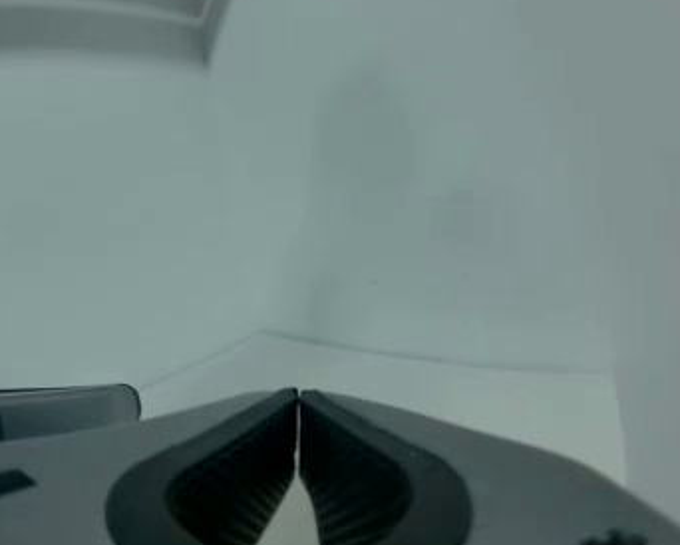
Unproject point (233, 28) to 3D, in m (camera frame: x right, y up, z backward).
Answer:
(-0.264, 0.633, -0.601)

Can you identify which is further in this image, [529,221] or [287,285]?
[287,285]

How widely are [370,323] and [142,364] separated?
1.702 feet

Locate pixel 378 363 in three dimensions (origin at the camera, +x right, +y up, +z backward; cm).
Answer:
(7.7, -17.7, -58.6)

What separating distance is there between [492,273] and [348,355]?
0.33m

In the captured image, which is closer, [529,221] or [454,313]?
[529,221]

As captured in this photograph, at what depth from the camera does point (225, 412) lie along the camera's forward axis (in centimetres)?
8.7

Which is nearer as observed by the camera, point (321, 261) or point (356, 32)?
point (356, 32)

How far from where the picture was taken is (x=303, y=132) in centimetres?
57.5

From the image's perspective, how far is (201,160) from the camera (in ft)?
2.33

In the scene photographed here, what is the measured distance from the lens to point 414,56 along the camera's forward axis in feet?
1.33

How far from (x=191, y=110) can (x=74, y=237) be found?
45.5 centimetres

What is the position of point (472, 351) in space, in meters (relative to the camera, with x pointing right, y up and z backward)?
(0.227, -0.136, -0.502)

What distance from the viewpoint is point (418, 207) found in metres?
0.49

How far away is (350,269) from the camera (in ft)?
1.98

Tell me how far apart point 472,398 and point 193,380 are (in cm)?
53.9

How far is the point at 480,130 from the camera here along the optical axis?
0.39m

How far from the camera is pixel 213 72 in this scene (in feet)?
2.25

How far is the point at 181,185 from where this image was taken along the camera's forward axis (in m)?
0.67

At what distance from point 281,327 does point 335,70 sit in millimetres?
616

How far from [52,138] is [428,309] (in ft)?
2.74

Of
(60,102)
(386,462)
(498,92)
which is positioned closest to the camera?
(386,462)

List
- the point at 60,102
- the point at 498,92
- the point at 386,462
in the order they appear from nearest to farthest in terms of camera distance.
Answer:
the point at 386,462
the point at 498,92
the point at 60,102
